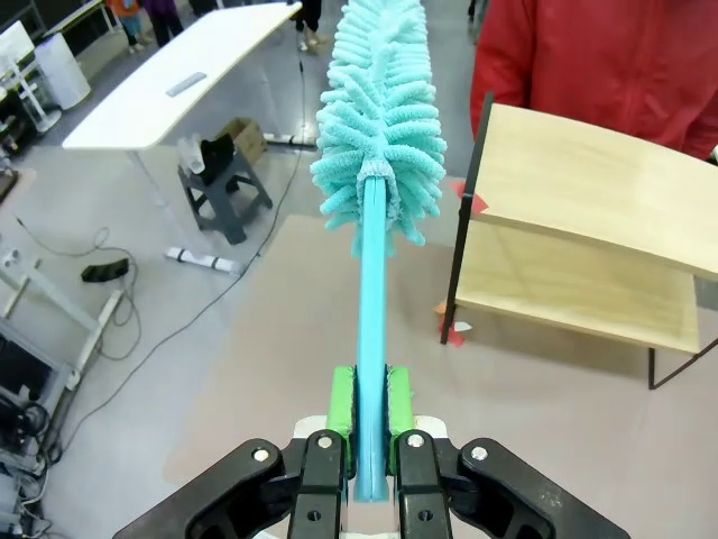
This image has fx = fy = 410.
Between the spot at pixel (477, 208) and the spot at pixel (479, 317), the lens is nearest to the spot at pixel (477, 208).
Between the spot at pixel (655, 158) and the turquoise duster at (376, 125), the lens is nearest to the turquoise duster at (376, 125).
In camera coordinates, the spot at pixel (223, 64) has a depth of 53.7 inches.
